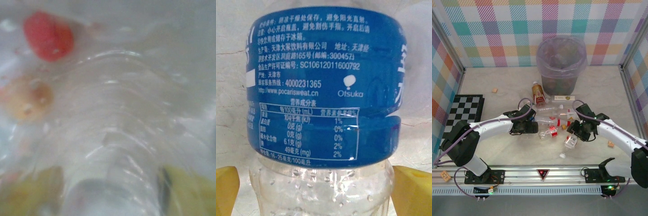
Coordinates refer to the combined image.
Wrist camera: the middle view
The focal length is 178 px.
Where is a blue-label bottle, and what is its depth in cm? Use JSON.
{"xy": [323, 86], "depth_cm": 4.8}
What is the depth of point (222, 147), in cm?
10.7
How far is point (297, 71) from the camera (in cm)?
4.8
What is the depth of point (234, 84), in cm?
10.3
